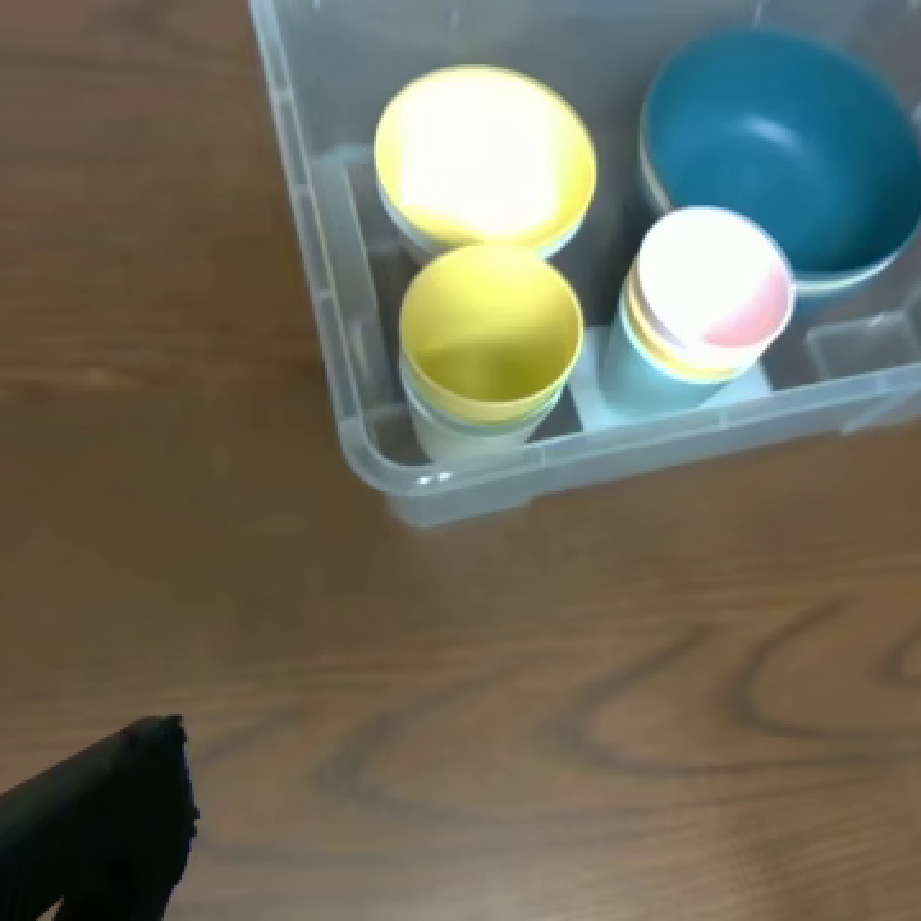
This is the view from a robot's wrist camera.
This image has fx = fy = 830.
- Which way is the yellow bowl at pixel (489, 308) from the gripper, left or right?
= left
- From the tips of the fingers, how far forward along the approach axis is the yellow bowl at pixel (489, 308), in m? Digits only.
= 0.285
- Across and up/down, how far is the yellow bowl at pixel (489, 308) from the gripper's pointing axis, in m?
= left 0.036, then down 0.027
